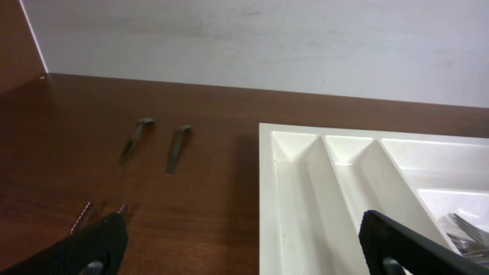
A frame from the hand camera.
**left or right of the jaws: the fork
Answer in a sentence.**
With the gripper as reference, the fork sits to the right.

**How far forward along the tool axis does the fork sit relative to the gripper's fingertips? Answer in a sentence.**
The forward distance from the fingertips along the approach axis to the fork is 5.3 inches.

